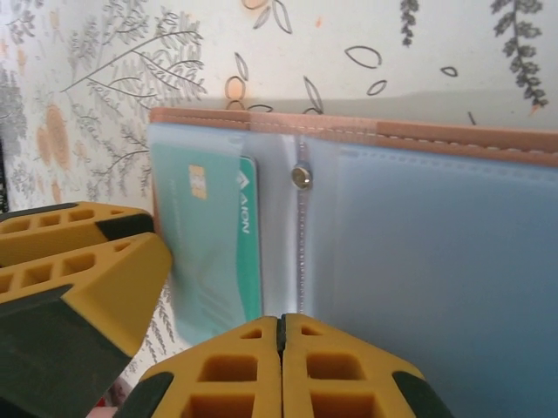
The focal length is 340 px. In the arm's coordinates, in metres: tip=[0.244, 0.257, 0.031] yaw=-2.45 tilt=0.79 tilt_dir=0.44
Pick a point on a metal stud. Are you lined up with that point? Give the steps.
Metal stud: pixel (301, 177)
Going straight down, the gripper lands at: (310, 314)
Offset right in the image: about -0.004 m
Offset up in the image: about 0.041 m
Image right, in the arm's axes = (cos(yaw), sin(yaw)) = (cos(-2.45), sin(-2.45)) = (-0.770, -0.638)
Image up, in the arm's axes = (-sin(yaw), cos(yaw)) = (0.638, -0.770)
Move = offset right * image right + offset up * image up = -0.004 * (-0.770, -0.638) + 0.041 * (0.638, -0.770) = (0.029, -0.029) m
Goal = tip + move = (0.244, 0.257) + (0.029, -0.029) = (0.273, 0.228) m
Distance to move = sqrt(0.029^2 + (-0.029)^2) = 0.041 m
Lined up (within 0.02 m)? 0.041 >= 0.02, so no
